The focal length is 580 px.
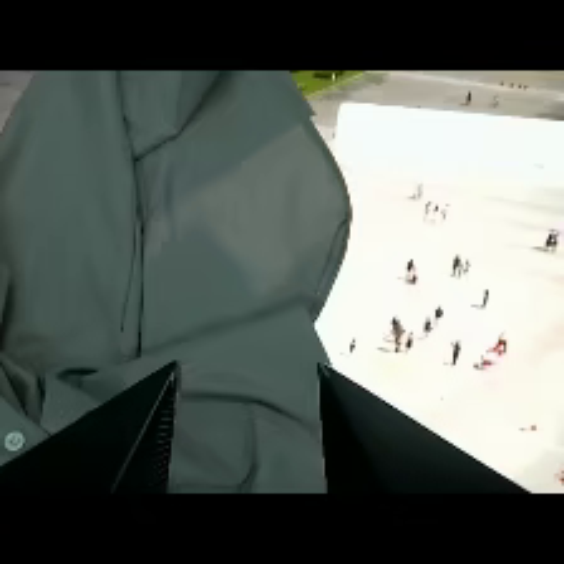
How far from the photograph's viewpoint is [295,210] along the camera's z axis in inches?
15.61

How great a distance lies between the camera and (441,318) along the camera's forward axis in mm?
378

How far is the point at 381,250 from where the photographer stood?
1.278ft

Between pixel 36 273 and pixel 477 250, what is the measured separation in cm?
31.3

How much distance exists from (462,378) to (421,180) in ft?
0.438

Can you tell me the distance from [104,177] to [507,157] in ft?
0.907

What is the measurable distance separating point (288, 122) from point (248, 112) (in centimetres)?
3.1

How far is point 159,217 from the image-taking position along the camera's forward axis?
0.420 m

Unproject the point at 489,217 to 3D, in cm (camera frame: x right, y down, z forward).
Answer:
(15.8, -6.2, 37.3)

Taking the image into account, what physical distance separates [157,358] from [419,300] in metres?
0.181

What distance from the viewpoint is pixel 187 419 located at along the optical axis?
387mm

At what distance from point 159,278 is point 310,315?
112 millimetres

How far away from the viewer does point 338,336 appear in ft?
1.290

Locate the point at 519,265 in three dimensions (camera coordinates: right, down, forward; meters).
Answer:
(0.175, -0.030, 0.368)

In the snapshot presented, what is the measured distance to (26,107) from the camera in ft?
1.459

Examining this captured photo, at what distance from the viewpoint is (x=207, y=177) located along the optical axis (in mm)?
412

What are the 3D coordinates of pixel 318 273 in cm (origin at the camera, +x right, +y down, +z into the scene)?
(5.0, -2.7, 39.4)

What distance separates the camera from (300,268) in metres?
0.395
